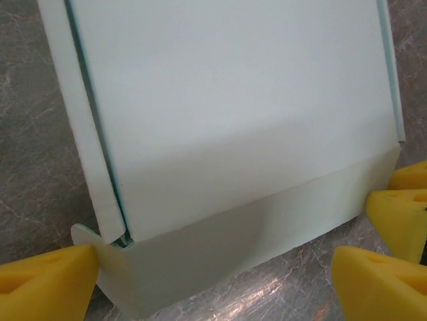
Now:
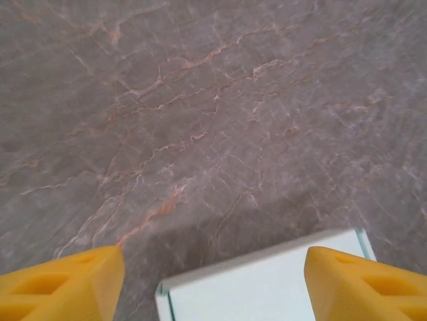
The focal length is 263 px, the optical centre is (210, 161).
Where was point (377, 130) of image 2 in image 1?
out of view
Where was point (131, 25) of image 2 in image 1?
out of view
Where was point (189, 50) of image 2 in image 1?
out of view
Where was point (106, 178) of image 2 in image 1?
out of view
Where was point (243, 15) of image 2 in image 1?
out of view
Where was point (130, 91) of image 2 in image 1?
out of view
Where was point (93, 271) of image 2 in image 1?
on the gripper
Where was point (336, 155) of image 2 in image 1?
out of view
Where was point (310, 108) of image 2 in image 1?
out of view
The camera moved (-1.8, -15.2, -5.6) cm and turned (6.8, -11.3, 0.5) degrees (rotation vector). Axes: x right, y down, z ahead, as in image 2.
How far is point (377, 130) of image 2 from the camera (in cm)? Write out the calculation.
Same point in image 1: out of view, so can't triangulate
Estimated depth ≈ 27.3 cm
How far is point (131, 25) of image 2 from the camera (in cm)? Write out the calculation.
Same point in image 1: out of view, so can't triangulate
Estimated depth ≈ 25.0 cm
